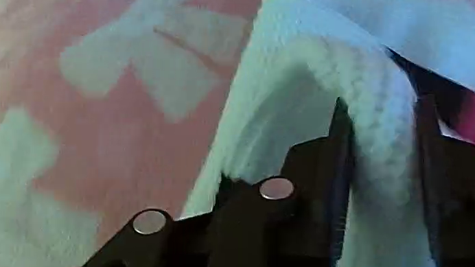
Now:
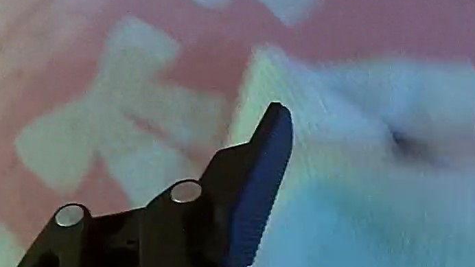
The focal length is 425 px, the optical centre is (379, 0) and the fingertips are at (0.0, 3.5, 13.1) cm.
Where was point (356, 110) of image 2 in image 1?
[358, 32]
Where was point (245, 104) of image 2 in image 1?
[262, 22]
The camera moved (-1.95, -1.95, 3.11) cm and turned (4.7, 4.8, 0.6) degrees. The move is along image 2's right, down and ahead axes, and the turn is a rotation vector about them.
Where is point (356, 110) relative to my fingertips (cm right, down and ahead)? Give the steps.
Match in image 1: (358, 32)
Lens distortion: too large to triangulate
Depth by eye ≈ 22.4 cm
Right of the camera ≈ -1.2 cm
Down from the camera ≈ 6.0 cm
Offset = (right, down, depth) - fingertips = (-1.2, 6.0, 22.4) - (0.0, 3.5, 13.1) = (-1.2, 2.5, 9.3) cm
Between the fingers? no
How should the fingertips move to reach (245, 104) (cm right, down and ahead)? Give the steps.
Match in image 1: (262, 22)
Lens distortion: too large to triangulate
Depth by eye ≈ 20.1 cm
Right of the camera ≈ -6.7 cm
Down from the camera ≈ 5.2 cm
Offset = (right, down, depth) - fingertips = (-6.7, 5.2, 20.1) - (0.0, 3.5, 13.1) = (-6.7, 1.7, 7.0) cm
Between the fingers? no
